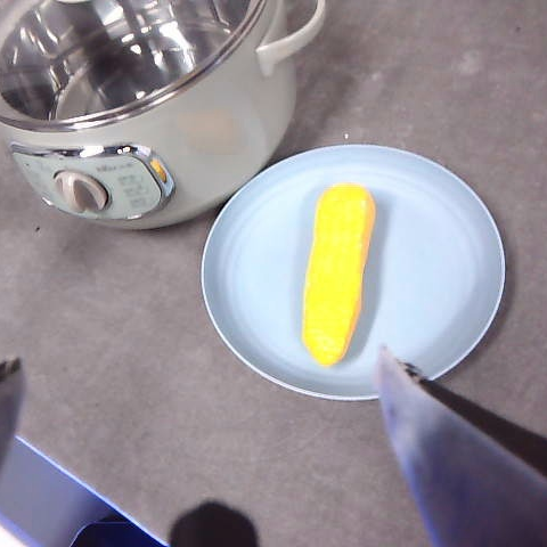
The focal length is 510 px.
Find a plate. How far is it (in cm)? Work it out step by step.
Pixel: (447, 218)
Opposite edges: (211, 319), (493, 222)
Span in pixels = √((493 - 211)² + (319 - 222)²) = 298 px
Actual span ≈ 19.7 cm
Distance = focal length × actual span / span in pixels = 510 × 19.7 / 298 = 33.7 cm
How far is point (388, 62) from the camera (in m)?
0.46
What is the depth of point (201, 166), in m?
0.37
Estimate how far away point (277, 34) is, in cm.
35.4
